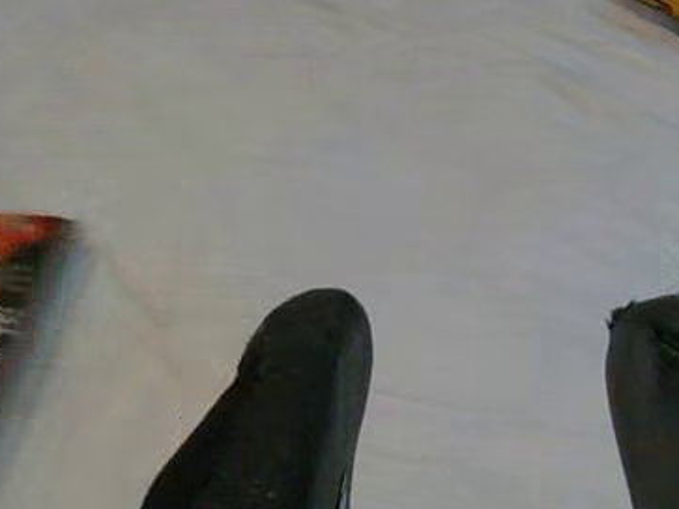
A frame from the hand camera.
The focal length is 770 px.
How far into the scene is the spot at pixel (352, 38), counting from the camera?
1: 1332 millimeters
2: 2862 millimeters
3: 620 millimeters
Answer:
3
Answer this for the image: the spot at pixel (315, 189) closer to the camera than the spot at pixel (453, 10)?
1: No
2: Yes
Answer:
2
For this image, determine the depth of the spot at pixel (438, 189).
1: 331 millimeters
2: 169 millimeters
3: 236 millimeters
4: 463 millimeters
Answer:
4
